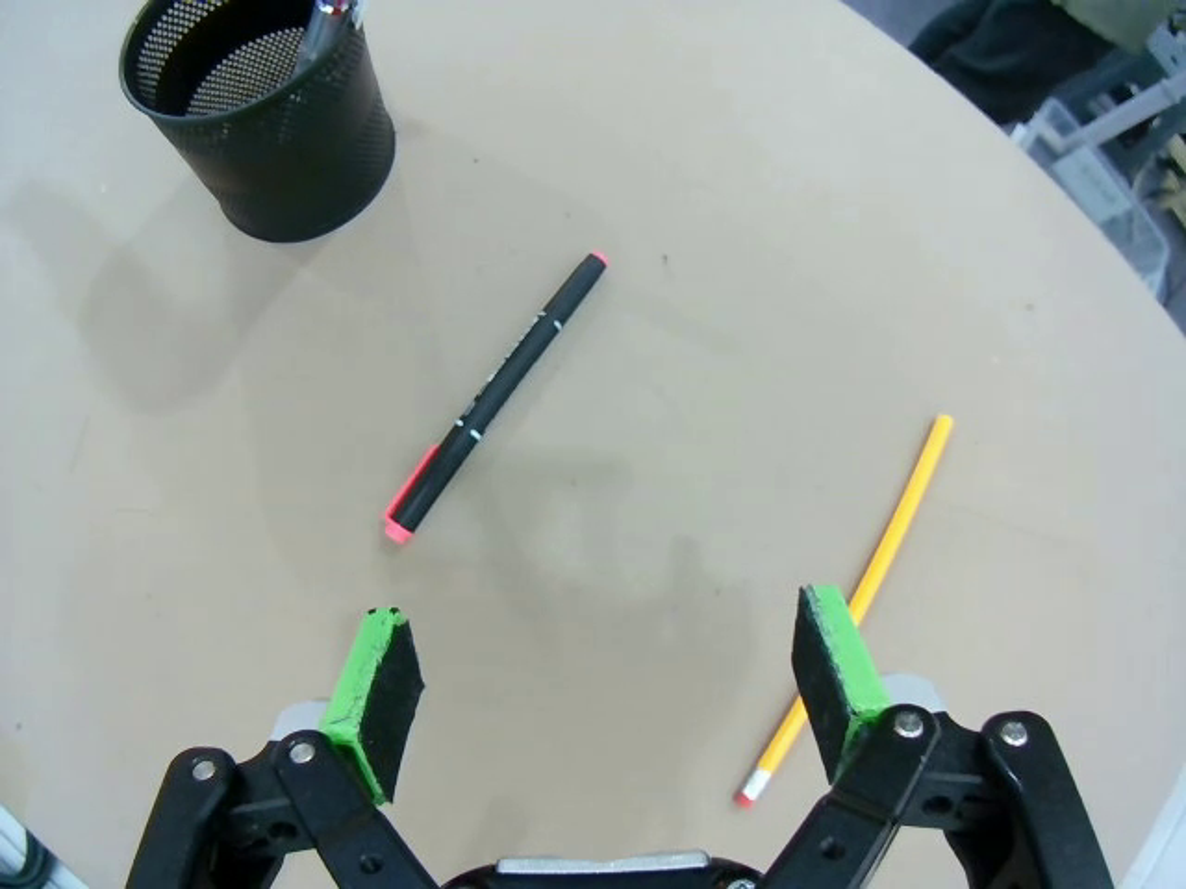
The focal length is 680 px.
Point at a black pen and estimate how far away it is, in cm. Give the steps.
Position in the image: (497, 393)
Edges: (389, 535), (594, 254)
Span in the image = sqrt((594 - 389)^2 + (535 - 254)^2) = 348 px
Physical span ≈ 13.0 cm
Depth = focal length * physical span / span in the image = 680 * 13.0 / 348 = 25.4 cm
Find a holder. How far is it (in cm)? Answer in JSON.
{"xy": [262, 112], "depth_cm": 15.8}
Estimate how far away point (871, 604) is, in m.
0.261
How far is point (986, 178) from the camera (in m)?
0.291
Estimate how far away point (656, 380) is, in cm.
25.7
